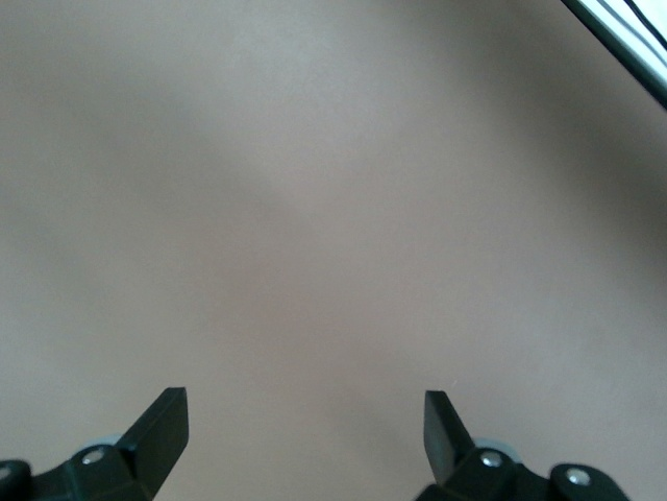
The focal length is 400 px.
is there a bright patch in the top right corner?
Yes, the top right corner has a bright patch.
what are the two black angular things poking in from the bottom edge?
gripper fingers
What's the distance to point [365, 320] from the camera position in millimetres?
446 mm.
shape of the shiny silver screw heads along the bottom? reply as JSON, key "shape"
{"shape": "round"}
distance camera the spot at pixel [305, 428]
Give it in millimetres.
464 mm.
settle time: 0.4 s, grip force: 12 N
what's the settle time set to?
The settle time is 0.4 s.
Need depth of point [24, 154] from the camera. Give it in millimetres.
491 mm.
